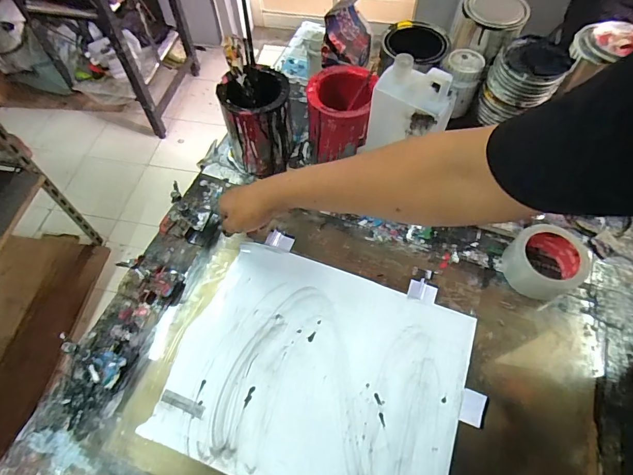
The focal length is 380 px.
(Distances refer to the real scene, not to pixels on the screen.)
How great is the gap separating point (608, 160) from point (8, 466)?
3.291 feet

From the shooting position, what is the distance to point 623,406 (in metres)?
0.51

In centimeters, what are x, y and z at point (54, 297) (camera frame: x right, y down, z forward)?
(-98.1, 22.6, 144.3)

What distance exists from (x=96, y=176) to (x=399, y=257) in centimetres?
151.9

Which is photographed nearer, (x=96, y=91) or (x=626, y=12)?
(x=626, y=12)

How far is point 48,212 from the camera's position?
1638 millimetres

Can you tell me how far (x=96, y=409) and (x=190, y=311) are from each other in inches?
6.55

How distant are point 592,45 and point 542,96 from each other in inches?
4.56

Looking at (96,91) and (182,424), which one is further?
(96,91)

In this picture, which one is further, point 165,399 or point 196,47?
point 196,47

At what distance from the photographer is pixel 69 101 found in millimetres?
2049

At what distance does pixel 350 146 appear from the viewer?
57.8 centimetres

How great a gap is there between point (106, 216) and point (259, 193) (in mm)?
1431

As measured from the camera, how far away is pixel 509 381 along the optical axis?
0.53 meters

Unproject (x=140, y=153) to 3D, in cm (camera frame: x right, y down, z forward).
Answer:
(-85.5, -40.7, 186.5)

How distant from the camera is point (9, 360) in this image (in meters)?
1.33

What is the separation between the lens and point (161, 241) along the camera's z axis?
0.61 meters

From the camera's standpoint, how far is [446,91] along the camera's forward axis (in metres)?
0.47

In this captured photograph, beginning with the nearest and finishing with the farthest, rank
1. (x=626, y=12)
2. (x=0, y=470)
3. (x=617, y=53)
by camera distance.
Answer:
(x=0, y=470), (x=617, y=53), (x=626, y=12)

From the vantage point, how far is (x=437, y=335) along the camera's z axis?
54.3 centimetres

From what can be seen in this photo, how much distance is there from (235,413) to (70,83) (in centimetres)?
181.8

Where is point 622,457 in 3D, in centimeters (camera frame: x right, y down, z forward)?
(37.4, 26.9, 47.1)

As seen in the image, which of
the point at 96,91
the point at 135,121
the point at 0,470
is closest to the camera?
the point at 0,470
